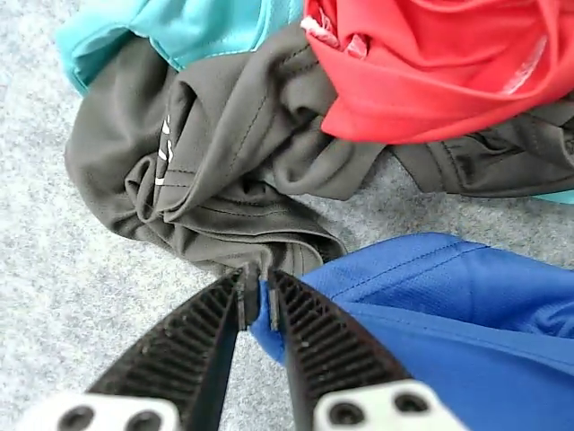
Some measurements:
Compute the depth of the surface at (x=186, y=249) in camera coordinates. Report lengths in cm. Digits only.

21.5

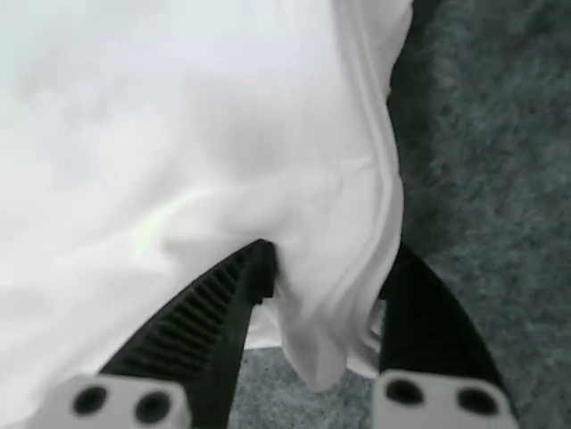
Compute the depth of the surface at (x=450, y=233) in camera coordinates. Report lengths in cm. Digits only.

10.9

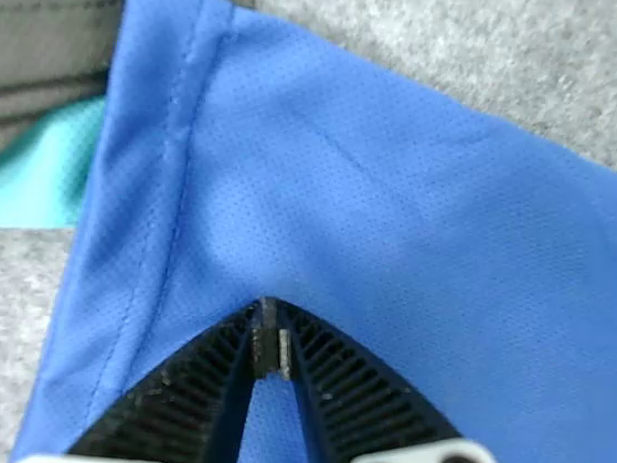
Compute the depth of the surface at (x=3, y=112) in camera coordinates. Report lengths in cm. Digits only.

8.7

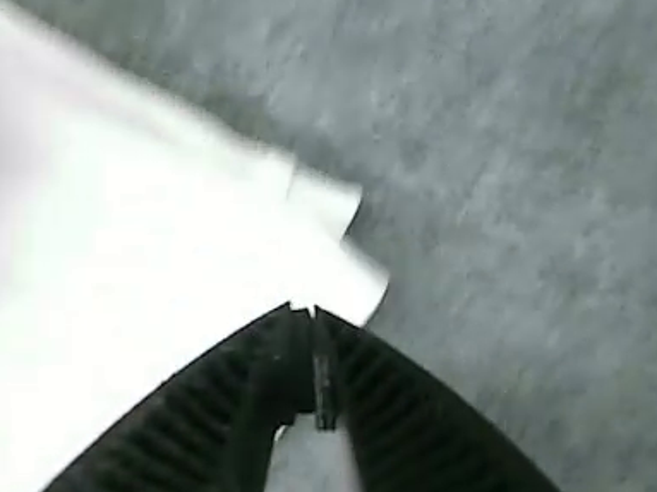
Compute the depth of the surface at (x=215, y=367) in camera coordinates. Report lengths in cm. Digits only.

11.7

